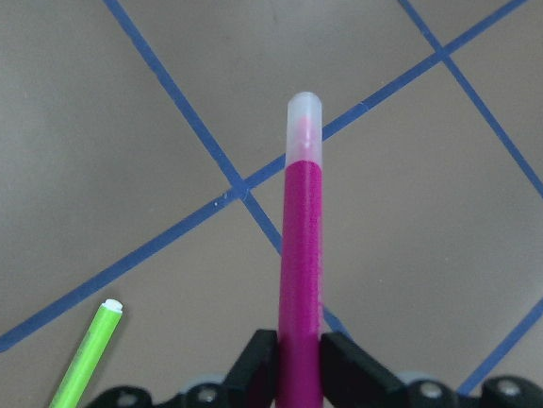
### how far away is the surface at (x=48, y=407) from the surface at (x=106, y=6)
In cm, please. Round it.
about 30 cm

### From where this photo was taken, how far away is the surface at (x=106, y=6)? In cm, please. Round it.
about 35 cm

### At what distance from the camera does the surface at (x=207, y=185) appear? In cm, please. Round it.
about 34 cm

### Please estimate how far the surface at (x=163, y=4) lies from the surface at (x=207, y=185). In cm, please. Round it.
about 16 cm

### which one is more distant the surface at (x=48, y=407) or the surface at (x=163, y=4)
the surface at (x=163, y=4)

